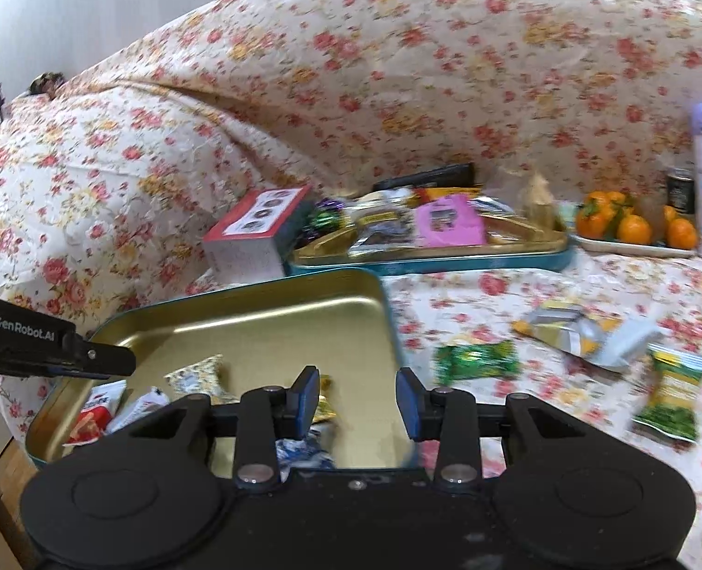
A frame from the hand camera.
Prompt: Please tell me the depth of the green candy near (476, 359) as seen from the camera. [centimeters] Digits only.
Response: 21.8

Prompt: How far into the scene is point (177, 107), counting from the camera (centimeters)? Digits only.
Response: 41.3

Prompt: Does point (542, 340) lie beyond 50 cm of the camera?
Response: Nope

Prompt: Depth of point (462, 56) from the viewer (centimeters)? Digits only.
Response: 32.9

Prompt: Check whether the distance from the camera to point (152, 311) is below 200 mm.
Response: Nope

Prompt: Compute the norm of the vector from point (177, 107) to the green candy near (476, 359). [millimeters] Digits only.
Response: 501

